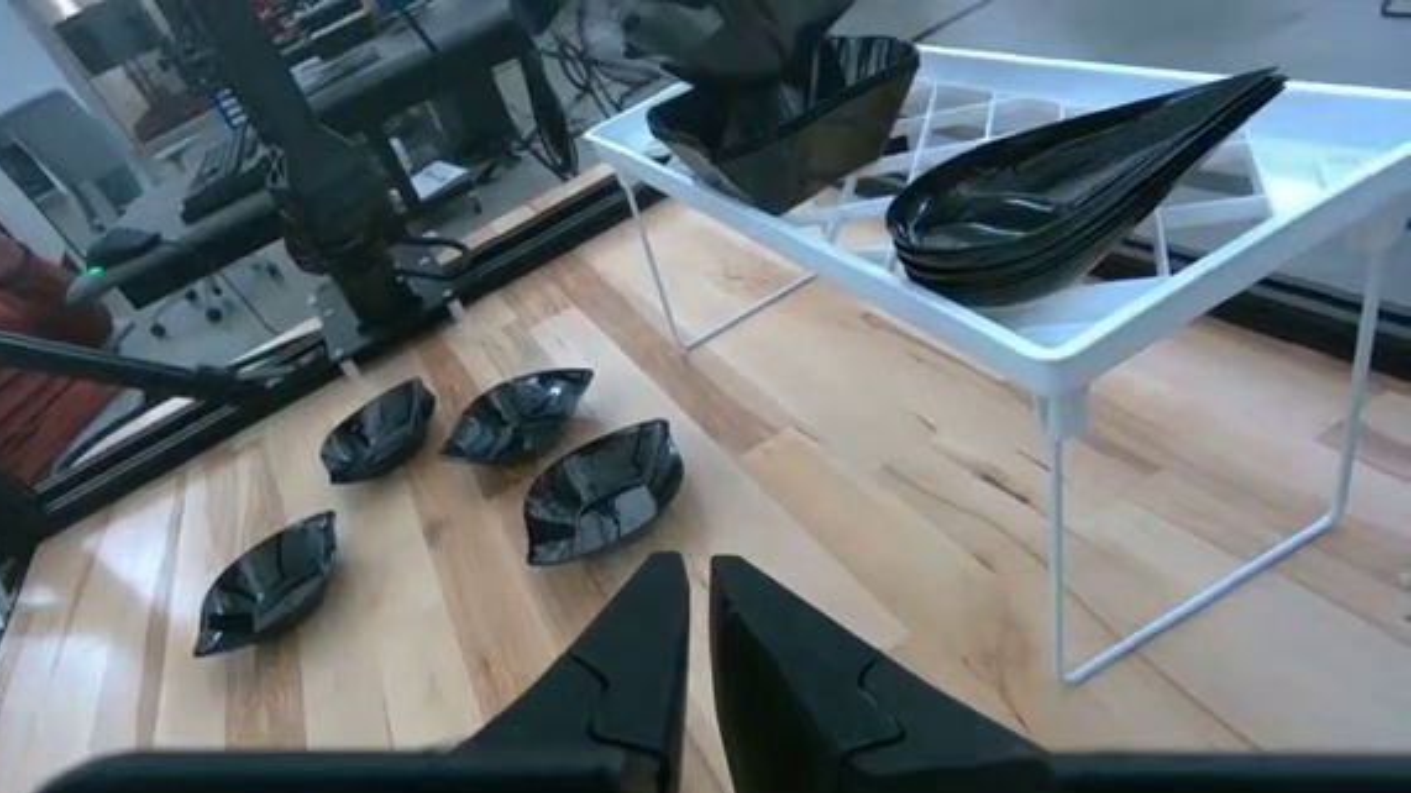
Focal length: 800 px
Is the white lattice tray at (1303, 181) or the glossy black leaf-shaped mini plate at (265, 594) the nearer one?
Answer: the white lattice tray
Distance between the white lattice tray at (1303, 181) and the glossy black leaf-shaped mini plate at (265, 594) please
(in cm)
Answer: approx. 49.3 centimetres
Determine whether the glossy black leaf-shaped mini plate at (265, 594) is narrower than 20 centimetres. Return a boolean.
Answer: true
